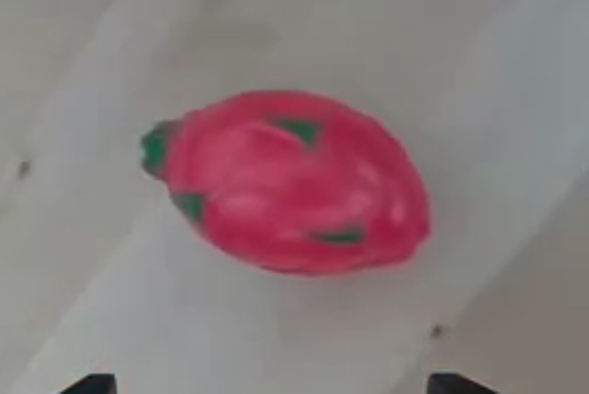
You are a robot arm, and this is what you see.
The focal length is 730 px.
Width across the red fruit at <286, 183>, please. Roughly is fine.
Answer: approximately 2 inches
